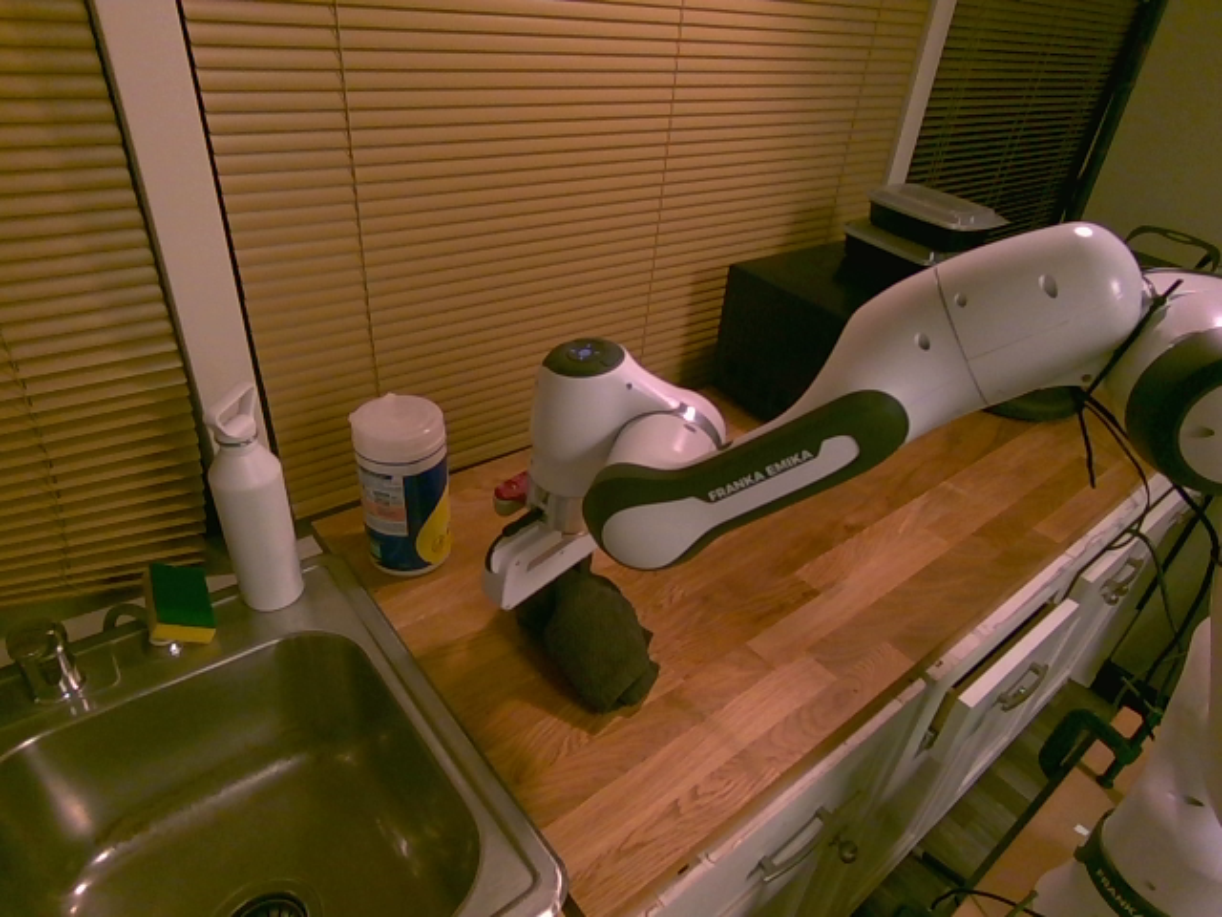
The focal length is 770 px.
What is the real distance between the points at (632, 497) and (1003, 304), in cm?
28.6
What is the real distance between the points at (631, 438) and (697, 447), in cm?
5.6
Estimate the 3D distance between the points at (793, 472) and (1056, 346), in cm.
18.8
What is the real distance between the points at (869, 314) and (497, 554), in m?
0.385
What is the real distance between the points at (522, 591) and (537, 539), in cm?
6.1
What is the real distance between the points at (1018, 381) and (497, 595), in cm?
48.2
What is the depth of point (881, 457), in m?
0.542
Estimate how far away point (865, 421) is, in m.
0.526
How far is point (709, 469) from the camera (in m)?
0.566
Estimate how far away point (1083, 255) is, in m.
0.486
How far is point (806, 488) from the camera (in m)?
0.559
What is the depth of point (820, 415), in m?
0.534
